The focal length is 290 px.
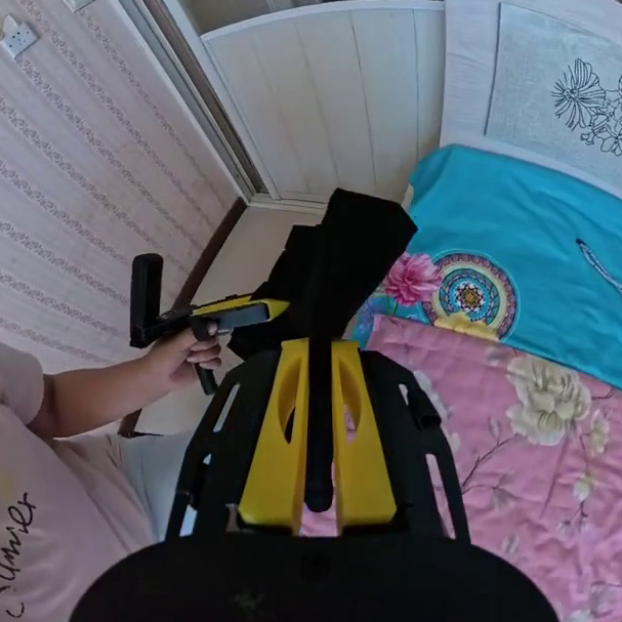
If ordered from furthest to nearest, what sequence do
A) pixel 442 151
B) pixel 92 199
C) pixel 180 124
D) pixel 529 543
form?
pixel 180 124 > pixel 92 199 > pixel 442 151 > pixel 529 543

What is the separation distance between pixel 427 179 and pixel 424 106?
342 mm

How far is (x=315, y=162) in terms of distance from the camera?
1.27 m

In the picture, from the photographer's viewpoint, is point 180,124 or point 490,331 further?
point 180,124

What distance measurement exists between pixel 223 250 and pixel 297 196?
20.64 inches

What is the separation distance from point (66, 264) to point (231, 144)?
0.98 m

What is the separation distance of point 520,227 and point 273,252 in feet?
3.91

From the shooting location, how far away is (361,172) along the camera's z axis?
1.21m

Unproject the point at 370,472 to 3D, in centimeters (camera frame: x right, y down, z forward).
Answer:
(1.5, 4.0, 6.3)

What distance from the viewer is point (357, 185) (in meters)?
1.30

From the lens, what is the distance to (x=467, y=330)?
51.8 cm

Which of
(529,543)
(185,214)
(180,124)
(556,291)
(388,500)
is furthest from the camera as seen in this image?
(185,214)

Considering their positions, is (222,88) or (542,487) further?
(222,88)

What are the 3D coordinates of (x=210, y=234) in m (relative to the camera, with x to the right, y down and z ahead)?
(-0.567, -0.441, 1.558)

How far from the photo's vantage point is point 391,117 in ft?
2.87

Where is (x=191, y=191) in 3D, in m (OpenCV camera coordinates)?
(-0.605, -0.616, 1.337)

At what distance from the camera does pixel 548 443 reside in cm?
38.8

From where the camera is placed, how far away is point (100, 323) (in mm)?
1086

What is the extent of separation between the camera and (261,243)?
1.58 m

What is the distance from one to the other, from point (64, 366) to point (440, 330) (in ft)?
4.52

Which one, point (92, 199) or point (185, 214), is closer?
point (92, 199)

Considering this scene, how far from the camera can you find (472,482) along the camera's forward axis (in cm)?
39.7

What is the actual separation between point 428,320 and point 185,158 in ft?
4.34
